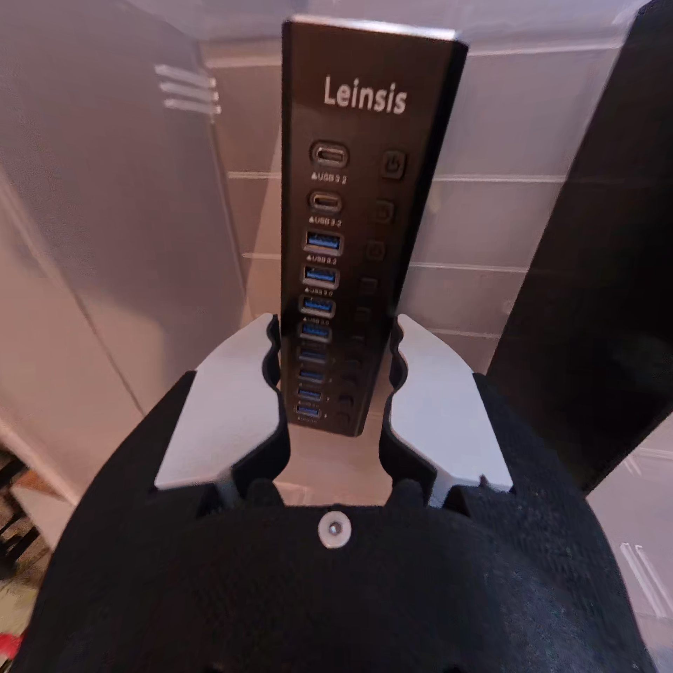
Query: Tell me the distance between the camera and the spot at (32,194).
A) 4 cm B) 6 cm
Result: B
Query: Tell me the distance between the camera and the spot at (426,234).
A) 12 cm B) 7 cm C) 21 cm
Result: A
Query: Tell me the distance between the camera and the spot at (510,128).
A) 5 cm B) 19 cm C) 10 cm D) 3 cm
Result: C
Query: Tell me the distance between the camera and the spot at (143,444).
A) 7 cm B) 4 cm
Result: A
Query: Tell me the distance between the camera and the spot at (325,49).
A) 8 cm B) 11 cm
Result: A
